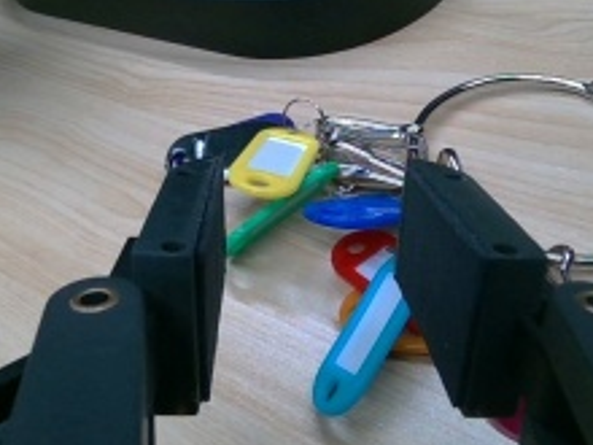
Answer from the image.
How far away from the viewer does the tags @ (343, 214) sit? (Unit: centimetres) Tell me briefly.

16.3 cm from the camera.

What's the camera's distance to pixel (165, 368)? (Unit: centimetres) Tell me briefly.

Somewhere near 7.7 cm.

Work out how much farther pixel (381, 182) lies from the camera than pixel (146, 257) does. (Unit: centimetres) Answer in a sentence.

Pixel (381, 182) sits 11.7 cm further back.

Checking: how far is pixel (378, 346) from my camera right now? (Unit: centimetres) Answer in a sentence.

I'd say 14.3 cm.

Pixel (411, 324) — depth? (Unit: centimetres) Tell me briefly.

Around 15.8 cm.

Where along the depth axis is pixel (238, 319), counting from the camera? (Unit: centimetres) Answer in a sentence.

It's about 17.6 cm away.

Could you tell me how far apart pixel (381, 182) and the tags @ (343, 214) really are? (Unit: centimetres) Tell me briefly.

About 3.2 cm, straight-line.

